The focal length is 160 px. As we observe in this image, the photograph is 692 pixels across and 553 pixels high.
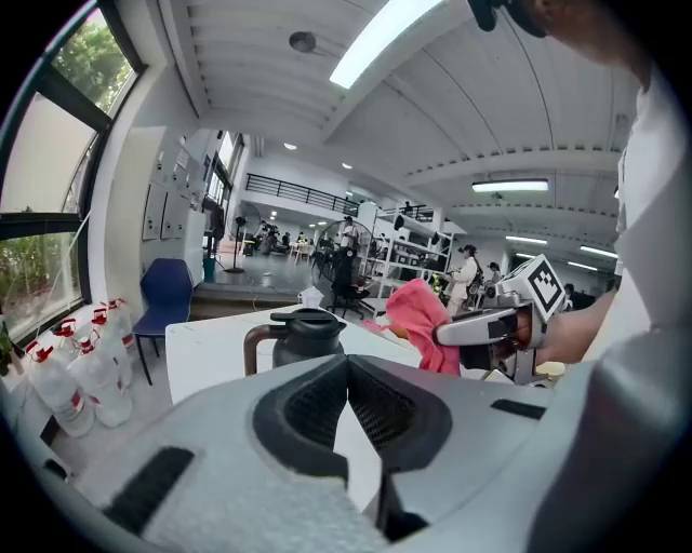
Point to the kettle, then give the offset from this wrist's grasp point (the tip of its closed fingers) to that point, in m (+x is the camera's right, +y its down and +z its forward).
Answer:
(297, 336), offset (-0.083, 0.043, 0.129)

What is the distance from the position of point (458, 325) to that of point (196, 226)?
264.0 centimetres

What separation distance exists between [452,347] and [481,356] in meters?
0.070

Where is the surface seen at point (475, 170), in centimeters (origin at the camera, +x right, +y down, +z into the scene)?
(199.5, -161.6, 186.9)

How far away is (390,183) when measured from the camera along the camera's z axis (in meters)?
3.037

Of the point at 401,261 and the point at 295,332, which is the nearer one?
the point at 295,332

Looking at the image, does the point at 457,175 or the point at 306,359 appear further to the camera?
the point at 457,175

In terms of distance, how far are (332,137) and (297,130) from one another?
0.565 m

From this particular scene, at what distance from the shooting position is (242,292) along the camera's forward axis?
2195mm

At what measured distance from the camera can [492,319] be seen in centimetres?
14.7

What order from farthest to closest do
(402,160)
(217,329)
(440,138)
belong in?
(402,160) → (440,138) → (217,329)

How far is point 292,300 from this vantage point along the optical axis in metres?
2.418

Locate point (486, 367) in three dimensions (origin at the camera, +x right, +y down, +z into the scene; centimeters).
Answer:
(19.8, 13.2, 16.9)

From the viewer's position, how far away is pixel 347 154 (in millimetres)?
2467

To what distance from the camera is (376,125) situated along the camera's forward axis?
1790 mm

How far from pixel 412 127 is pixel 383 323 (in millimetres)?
2608

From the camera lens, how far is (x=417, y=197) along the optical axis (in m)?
3.393

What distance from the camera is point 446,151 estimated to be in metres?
1.931
